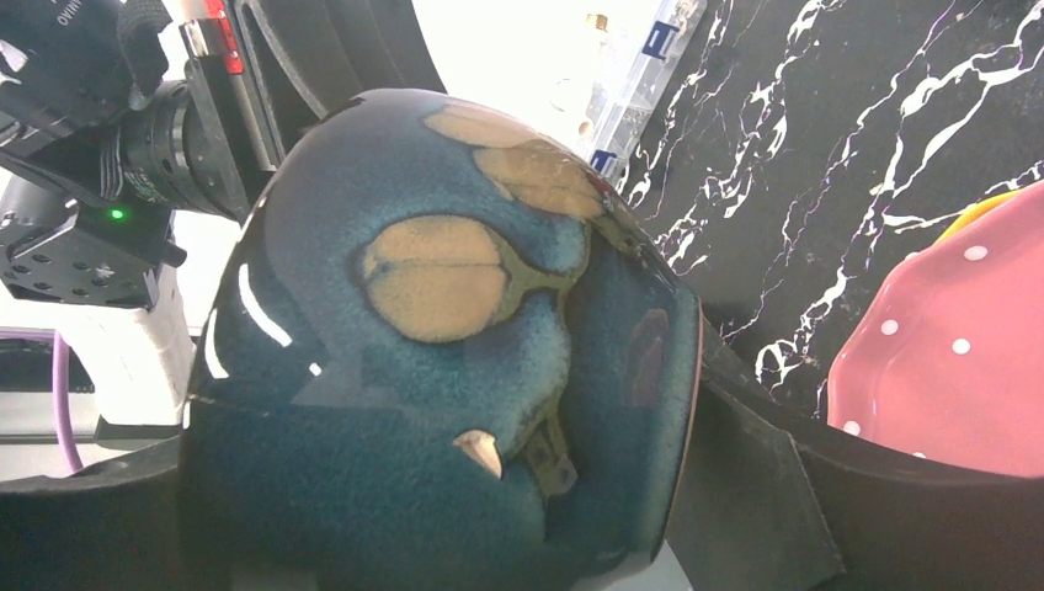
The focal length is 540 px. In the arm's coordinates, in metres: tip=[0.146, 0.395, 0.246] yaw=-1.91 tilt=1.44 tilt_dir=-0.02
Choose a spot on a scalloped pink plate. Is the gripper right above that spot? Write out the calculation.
Scalloped pink plate: pixel (937, 384)
Going straight down, the gripper lands at: (913, 404)
Gap right in the picture ~ 0.010 m
Gap up in the picture ~ 0.007 m
Picture right, in the arm's axes = (cos(yaw), sin(yaw)) = (cos(-1.91), sin(-1.91)) = (-0.333, -0.943)
Picture up, in the arm's axes = (-sin(yaw), cos(yaw)) = (0.943, -0.333)
Move = gap right * picture right + gap up * picture up = 0.010 * (-0.333, -0.943) + 0.007 * (0.943, -0.333) = (0.003, -0.012) m
Target = tip + move = (0.146, 0.395) + (0.003, -0.012) = (0.149, 0.383) m
Distance to move = sqrt(0.003**2 + (-0.012)**2) = 0.012 m
Lined up (within 0.02 m)? 0.012 < 0.02, so yes
